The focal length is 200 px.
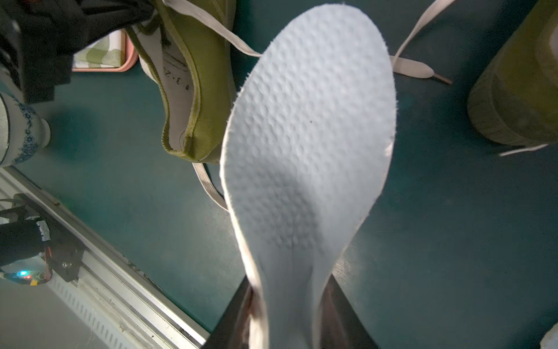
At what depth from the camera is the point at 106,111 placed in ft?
1.042

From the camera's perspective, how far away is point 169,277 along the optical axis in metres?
0.285

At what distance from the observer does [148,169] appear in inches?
11.50

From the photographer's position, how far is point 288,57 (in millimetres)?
75

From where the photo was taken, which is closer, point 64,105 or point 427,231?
point 427,231

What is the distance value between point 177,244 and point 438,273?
0.313m

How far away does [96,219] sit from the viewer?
12.96 inches

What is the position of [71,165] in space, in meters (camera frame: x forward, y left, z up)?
(0.346, 0.374, 0.010)

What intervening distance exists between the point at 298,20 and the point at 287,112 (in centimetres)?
3.2

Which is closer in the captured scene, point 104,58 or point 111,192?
point 104,58

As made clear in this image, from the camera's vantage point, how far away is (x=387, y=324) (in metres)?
0.201

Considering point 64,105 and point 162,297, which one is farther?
point 64,105

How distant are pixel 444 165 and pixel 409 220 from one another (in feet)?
0.189

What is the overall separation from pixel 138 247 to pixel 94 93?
0.248 m

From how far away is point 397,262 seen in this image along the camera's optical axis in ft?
0.647

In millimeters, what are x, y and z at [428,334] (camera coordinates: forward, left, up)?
(191, -143, -148)

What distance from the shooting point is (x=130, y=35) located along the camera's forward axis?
0.172m
